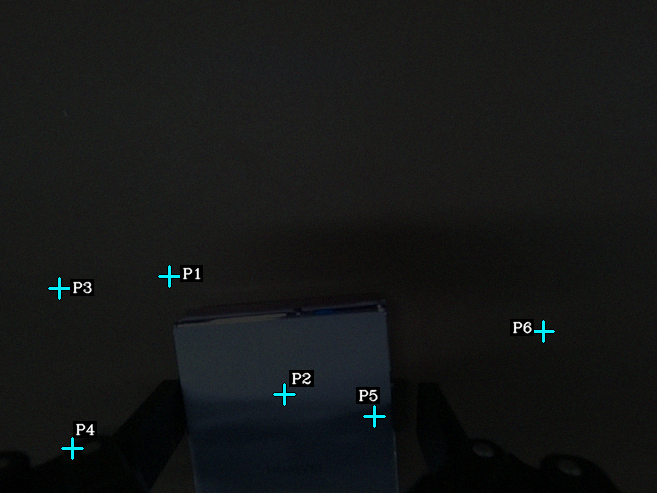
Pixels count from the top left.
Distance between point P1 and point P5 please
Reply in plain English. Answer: I'd say 0.089 meters.
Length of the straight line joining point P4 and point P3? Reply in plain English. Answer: Best guess: 0.067 meters.
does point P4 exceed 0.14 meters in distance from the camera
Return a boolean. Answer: False
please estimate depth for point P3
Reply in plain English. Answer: It's about 0.150 meters away.
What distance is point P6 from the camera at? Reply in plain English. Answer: That's 0.145 meters.
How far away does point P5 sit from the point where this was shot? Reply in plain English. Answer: I'd estimate 0.134 meters.
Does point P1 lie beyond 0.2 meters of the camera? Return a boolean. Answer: False
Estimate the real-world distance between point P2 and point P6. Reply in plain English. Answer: Estimated: 0.096 meters.
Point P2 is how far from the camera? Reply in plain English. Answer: It's about 0.134 meters away.
